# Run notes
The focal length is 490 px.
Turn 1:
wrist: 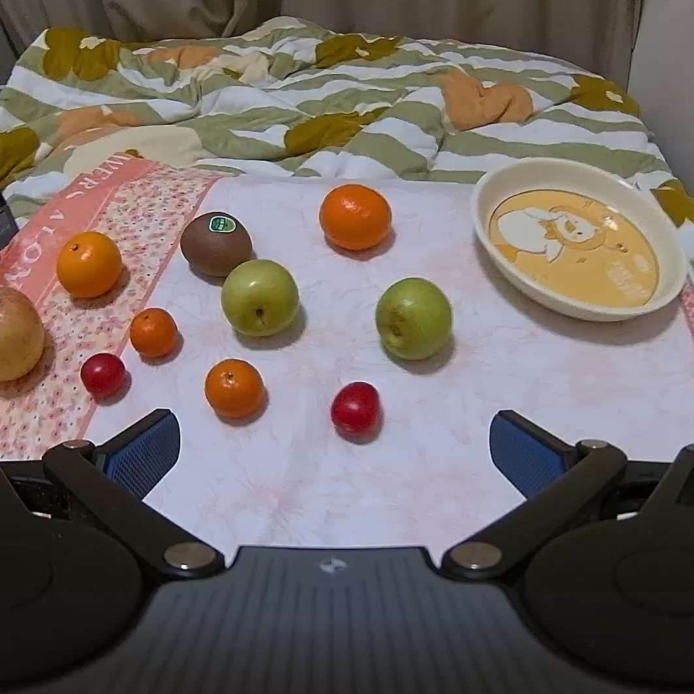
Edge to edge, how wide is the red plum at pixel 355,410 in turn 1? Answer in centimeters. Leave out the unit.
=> 3.0
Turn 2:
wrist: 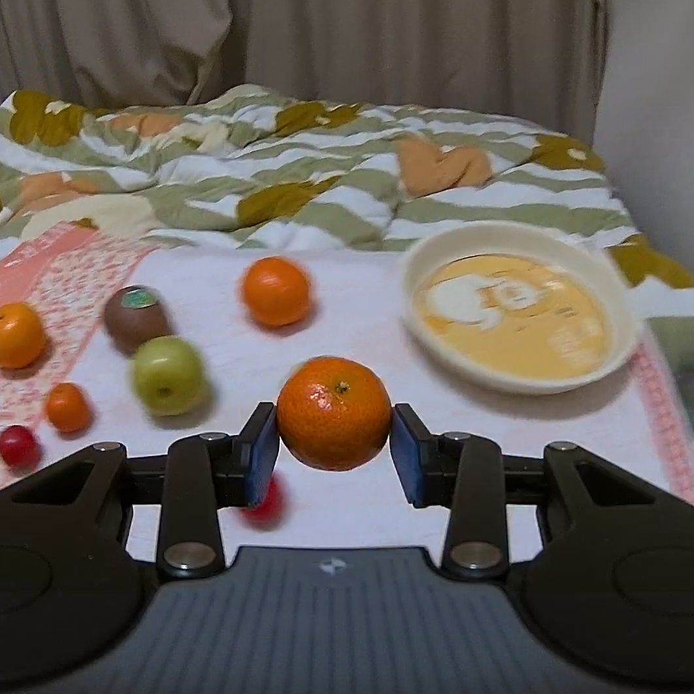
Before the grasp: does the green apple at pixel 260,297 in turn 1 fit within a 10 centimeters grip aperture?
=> Yes
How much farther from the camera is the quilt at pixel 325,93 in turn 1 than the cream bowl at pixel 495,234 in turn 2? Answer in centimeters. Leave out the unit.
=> 56.0
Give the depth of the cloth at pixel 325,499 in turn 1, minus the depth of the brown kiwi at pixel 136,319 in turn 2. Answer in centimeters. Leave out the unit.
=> -8.3
